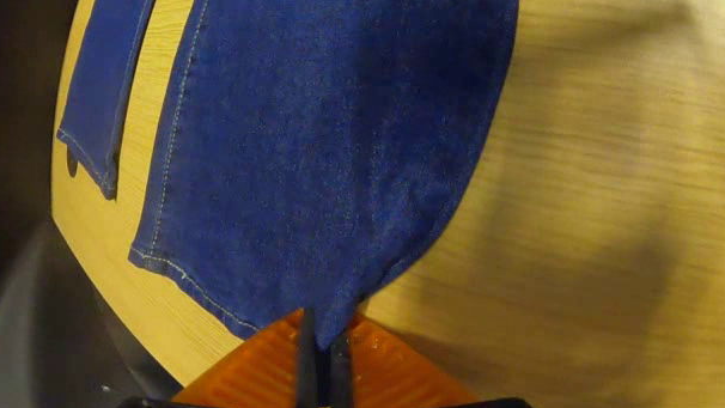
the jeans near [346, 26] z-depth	121 millimetres
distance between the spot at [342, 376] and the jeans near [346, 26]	128 millimetres
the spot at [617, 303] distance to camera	91 millimetres
